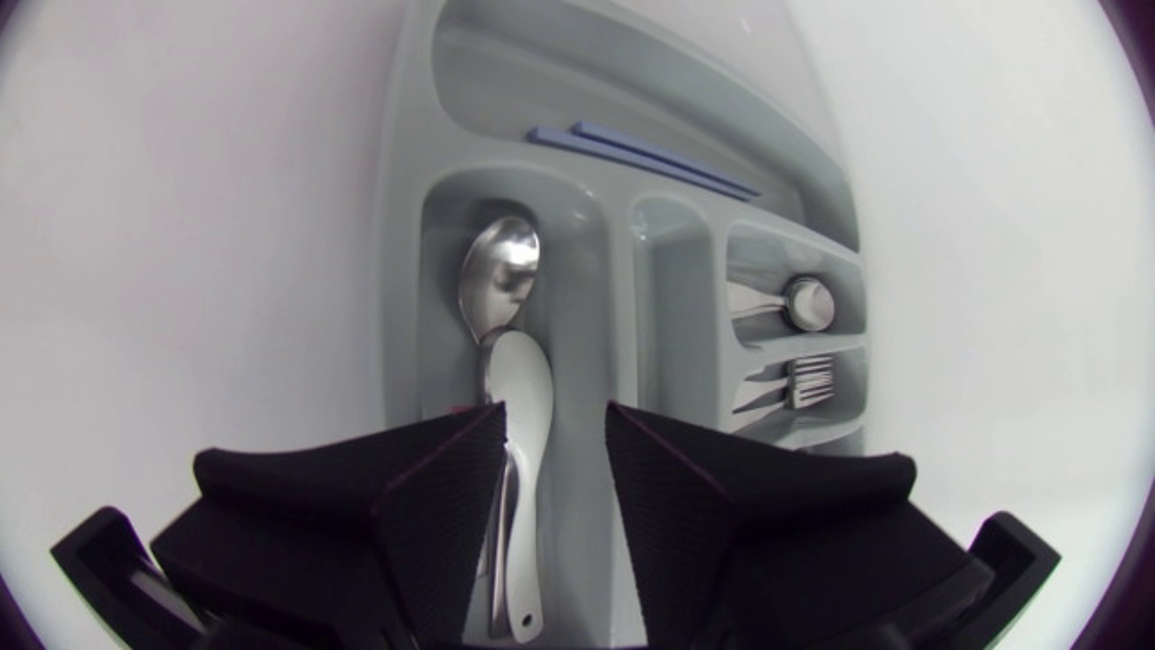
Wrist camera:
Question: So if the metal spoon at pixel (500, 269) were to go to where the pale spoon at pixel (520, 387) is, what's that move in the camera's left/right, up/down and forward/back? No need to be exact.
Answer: 0.01 meters to the right, 0.04 meters down, 0.00 meters forward.

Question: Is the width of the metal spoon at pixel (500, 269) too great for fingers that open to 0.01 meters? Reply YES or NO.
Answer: YES.

